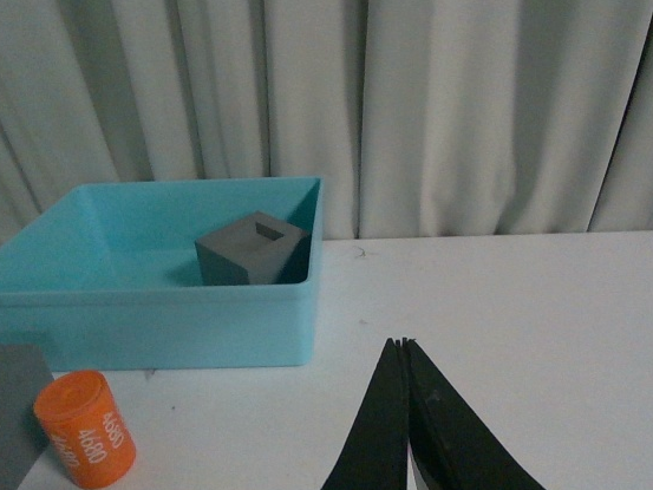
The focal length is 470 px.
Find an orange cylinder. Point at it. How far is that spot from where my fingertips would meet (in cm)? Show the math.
Where the fingertips would meet: at (381, 349), depth: about 10.0 cm
Orange cylinder: at (83, 431), depth: about 31.9 cm
Ahead = object depth - fingertip depth = 31.9 - 10.0 = 21.9 cm
Right of the fingertips: about -18.7 cm
Down from the fingertips: about 10.6 cm
Total distance = sqrt(ahead^2 + right^2 + down^2) = sqrt(21.9^2 + (-18.7)^2 + 10.6^2) = 30.7 cm
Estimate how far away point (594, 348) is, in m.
0.465
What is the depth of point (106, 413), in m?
0.332
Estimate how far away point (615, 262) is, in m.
0.590
